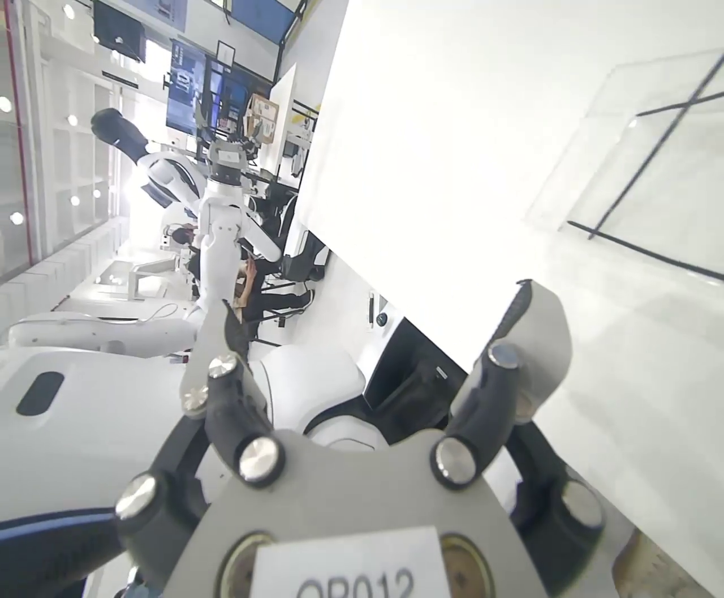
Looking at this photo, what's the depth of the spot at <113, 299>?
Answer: 14.2 feet
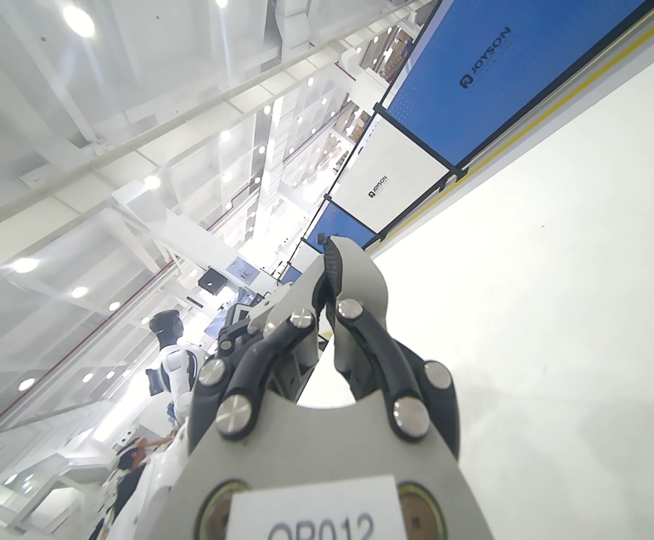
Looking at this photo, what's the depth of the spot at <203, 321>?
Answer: 20.4 feet
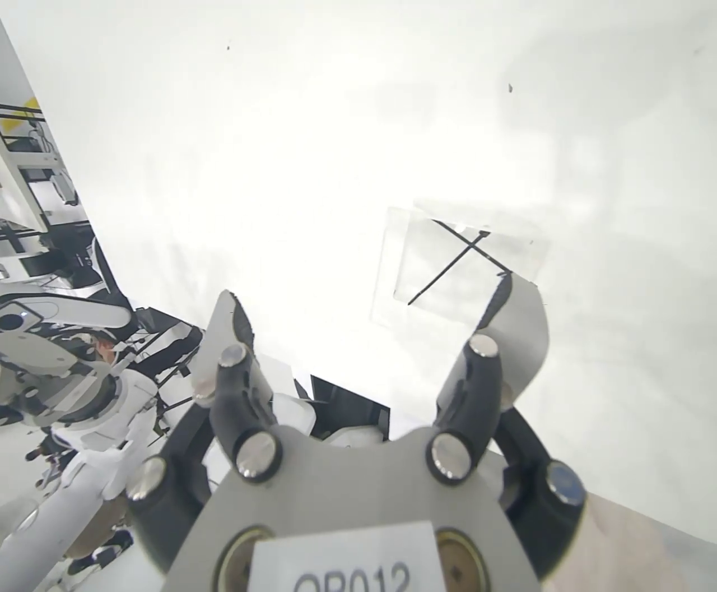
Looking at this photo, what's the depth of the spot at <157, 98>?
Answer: 0.9 feet
